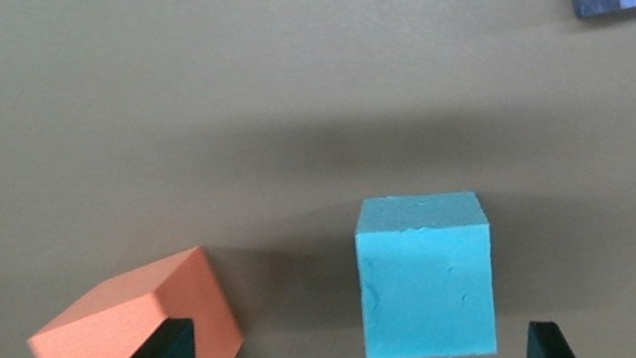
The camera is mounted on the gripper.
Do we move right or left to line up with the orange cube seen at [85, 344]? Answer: Left
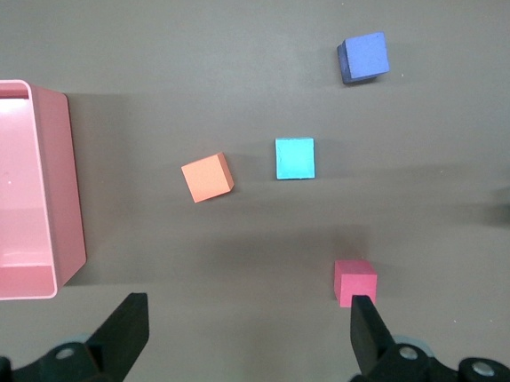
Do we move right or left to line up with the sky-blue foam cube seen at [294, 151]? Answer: Right
